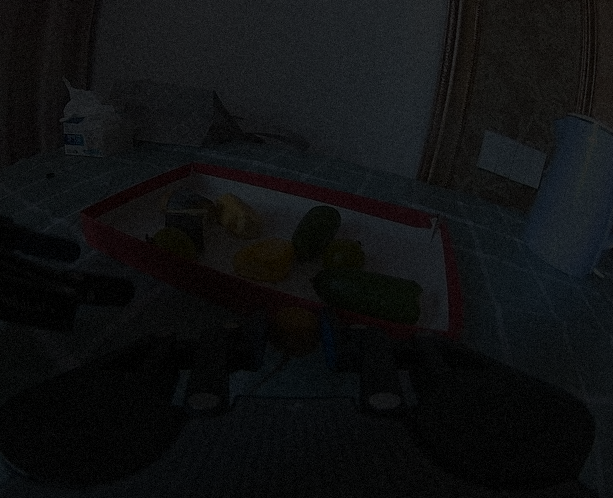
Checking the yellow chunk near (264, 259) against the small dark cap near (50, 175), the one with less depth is the yellow chunk.
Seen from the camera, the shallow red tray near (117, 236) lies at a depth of 21 cm.
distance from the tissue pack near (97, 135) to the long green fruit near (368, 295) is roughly 54 cm
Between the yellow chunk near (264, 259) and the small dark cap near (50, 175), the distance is 42 cm.
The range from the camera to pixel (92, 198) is 32 cm.
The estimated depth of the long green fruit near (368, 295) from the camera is 20 cm.
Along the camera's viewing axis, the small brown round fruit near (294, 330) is 13 cm out.
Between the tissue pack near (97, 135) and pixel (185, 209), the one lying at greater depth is the tissue pack near (97, 135).
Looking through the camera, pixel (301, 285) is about 24 cm away.
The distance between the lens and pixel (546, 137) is 52 cm.
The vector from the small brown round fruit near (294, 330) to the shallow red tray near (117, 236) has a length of 17 cm.
